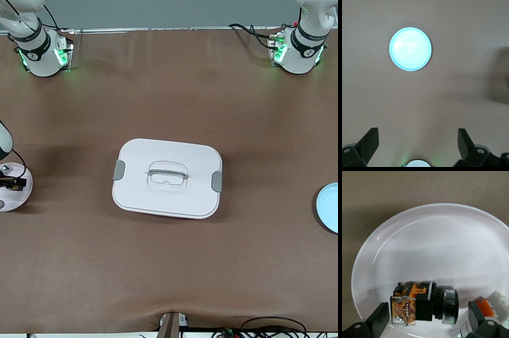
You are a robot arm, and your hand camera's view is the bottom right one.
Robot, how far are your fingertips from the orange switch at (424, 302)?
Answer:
~39 millimetres
